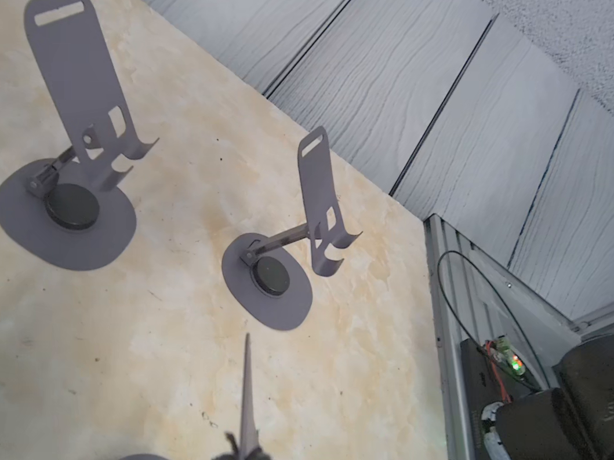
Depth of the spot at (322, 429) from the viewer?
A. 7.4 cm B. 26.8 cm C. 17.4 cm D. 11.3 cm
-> B
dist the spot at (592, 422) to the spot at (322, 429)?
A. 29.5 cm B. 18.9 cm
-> B
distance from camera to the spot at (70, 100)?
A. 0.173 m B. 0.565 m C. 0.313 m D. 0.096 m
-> A
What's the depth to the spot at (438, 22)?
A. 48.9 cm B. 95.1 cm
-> A
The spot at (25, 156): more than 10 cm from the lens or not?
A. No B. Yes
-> B
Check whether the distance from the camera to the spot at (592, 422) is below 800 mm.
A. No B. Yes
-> B
